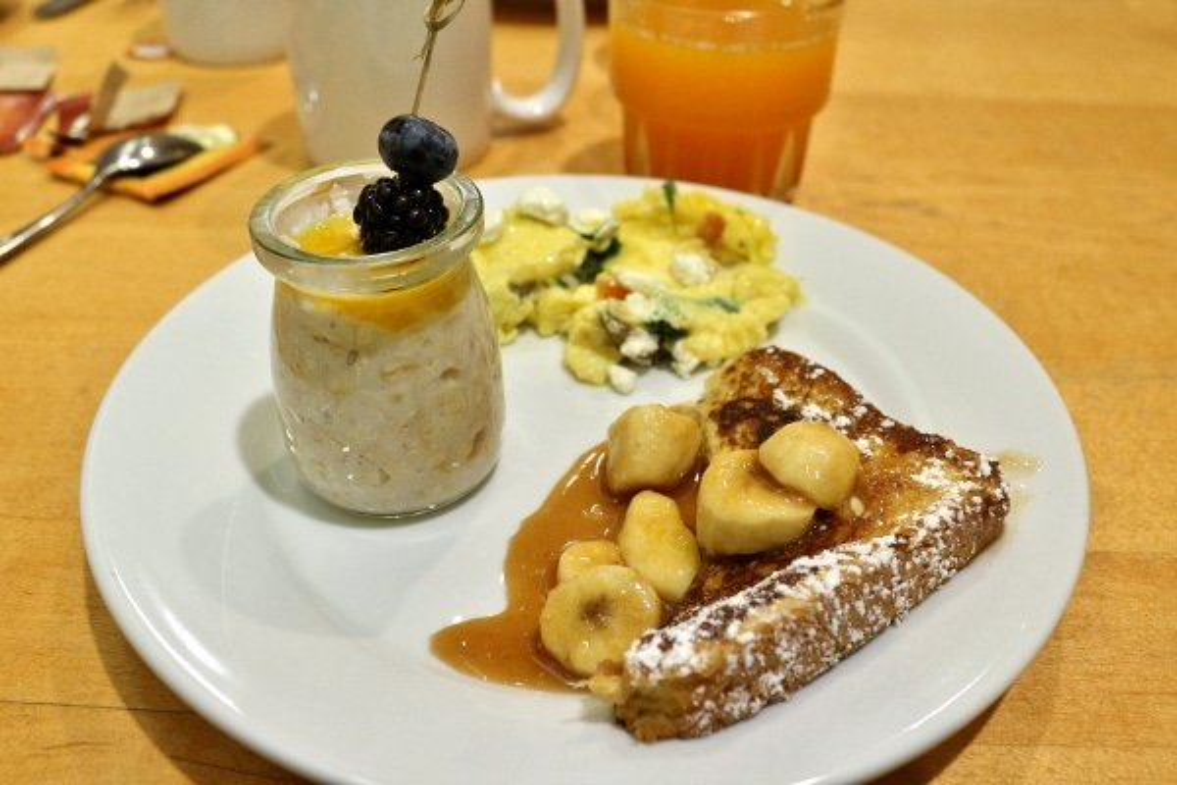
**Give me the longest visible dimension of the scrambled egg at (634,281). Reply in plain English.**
Estimated 0.103 m.

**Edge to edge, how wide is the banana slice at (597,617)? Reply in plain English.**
Around 0.028 m, I'd say.

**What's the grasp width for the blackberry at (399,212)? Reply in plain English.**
0.022 m or so.

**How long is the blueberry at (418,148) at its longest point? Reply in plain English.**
It measures roughly 0.019 m.

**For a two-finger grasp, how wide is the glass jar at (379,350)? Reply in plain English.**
Just about 0.057 m.

